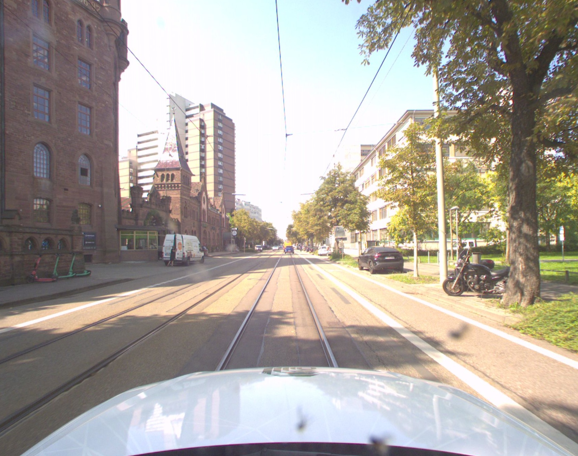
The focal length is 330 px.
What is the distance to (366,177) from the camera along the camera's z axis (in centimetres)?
7707

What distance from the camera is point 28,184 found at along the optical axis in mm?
21436

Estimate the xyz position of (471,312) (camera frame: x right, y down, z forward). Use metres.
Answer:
(4.45, 2.05, 8.03)

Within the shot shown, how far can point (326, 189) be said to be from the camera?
118ft

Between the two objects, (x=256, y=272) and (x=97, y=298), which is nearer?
(x=97, y=298)

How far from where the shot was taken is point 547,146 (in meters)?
9.26

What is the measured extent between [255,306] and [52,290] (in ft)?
27.4

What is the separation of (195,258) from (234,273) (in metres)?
11.4

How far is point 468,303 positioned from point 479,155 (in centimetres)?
454

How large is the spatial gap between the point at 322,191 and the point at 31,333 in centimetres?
3320

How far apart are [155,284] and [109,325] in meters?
7.70

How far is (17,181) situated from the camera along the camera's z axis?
68.5ft

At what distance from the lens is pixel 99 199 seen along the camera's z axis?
26024 millimetres

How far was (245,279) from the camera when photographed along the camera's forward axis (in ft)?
49.7

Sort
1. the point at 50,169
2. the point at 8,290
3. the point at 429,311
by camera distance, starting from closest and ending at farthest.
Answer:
1. the point at 429,311
2. the point at 8,290
3. the point at 50,169

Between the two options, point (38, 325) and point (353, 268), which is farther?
point (353, 268)

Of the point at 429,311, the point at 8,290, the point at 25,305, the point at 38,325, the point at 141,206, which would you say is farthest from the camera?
the point at 141,206

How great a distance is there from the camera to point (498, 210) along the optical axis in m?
33.9

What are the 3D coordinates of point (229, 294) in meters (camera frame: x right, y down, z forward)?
(-1.95, 2.13, 10.53)

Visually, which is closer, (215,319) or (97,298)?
(215,319)

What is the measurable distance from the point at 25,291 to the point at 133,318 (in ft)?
23.4

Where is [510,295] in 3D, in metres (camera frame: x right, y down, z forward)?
(5.24, 1.60, 7.82)

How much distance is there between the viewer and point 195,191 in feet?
180
